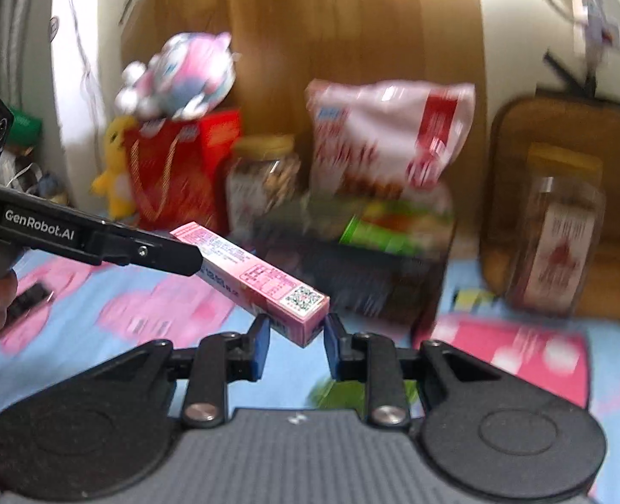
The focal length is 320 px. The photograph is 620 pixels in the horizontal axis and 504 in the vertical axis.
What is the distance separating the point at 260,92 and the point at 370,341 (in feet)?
1.68

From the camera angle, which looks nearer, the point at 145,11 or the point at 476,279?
the point at 476,279

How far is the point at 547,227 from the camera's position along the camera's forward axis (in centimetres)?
24.7

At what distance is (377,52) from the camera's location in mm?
387

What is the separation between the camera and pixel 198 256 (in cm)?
15.8

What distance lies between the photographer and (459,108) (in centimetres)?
36.1

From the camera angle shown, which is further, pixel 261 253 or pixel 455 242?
pixel 455 242

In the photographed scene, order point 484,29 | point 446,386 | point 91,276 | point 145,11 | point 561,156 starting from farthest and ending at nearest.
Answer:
point 145,11
point 91,276
point 484,29
point 561,156
point 446,386

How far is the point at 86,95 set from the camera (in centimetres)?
63.7

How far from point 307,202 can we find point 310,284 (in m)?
0.12

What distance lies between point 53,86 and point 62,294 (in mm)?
637

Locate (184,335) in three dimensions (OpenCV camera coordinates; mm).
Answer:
(-125, 84, 293)

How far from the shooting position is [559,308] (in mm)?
260

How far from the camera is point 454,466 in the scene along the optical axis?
40 millimetres

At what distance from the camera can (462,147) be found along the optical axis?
15.26 inches

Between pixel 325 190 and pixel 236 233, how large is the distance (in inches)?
5.86

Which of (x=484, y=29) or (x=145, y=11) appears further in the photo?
(x=145, y=11)

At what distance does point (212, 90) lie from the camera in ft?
1.42

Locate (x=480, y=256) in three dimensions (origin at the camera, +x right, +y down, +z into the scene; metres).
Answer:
(0.251, 0.007, 0.421)

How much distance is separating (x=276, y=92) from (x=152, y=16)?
38.4 cm

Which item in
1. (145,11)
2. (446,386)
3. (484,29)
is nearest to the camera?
(446,386)

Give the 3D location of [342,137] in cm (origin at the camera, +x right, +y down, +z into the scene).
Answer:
(4.5, -15.4, 40.9)

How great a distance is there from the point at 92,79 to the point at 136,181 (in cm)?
46.8
